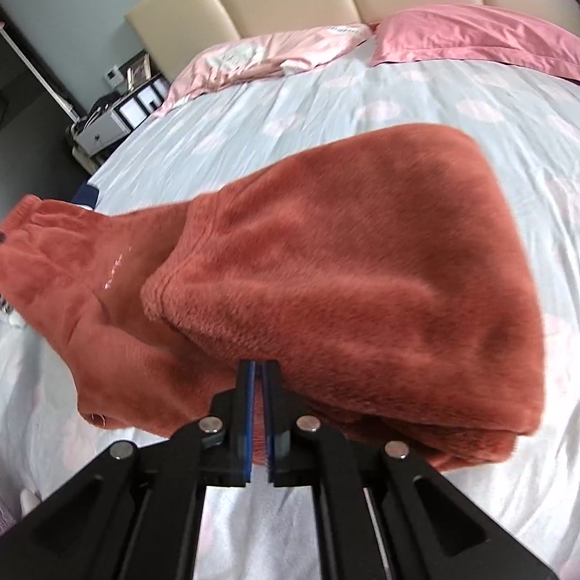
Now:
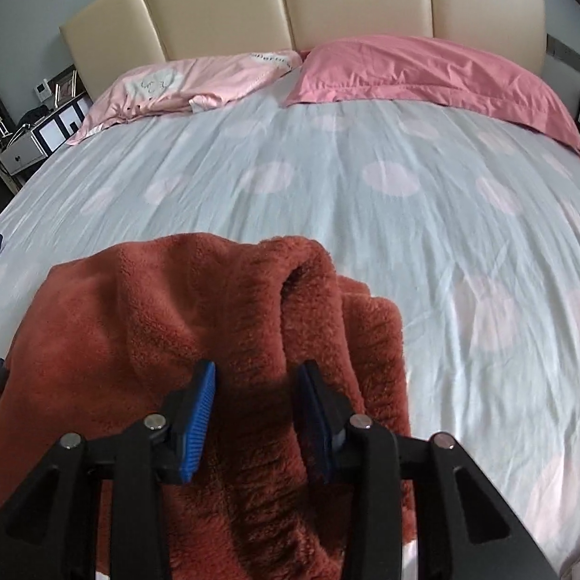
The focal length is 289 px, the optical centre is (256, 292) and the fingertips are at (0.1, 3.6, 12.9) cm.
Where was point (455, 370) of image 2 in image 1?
[564, 238]
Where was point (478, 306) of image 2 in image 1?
[568, 197]
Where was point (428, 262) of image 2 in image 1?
[524, 165]
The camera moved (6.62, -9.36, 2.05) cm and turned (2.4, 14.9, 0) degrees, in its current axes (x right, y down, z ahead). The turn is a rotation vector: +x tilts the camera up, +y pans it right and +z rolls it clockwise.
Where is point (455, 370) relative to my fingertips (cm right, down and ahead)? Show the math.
In image 1: (564, 238)
Lens distortion: too large to triangulate
Estimated depth ≈ 16.7 cm
Right of the camera ≈ 14.4 cm
Down from the camera ≈ 5.6 cm
Offset = (right, down, depth) - fingertips = (14.4, 5.6, 16.7) - (0.1, 3.6, 12.9) = (14.3, 2.0, 3.8) cm
Between the fingers? no
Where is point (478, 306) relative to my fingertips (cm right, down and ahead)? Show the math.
In image 1: (568, 197)
Lens distortion: too large to triangulate
Estimated depth ≈ 18.6 cm
Right of the camera ≈ 18.3 cm
Down from the camera ≈ 1.1 cm
Offset = (right, down, depth) - fingertips = (18.3, 1.1, 18.6) - (0.1, 3.6, 12.9) = (18.2, -2.5, 5.7) cm
Between the fingers? no
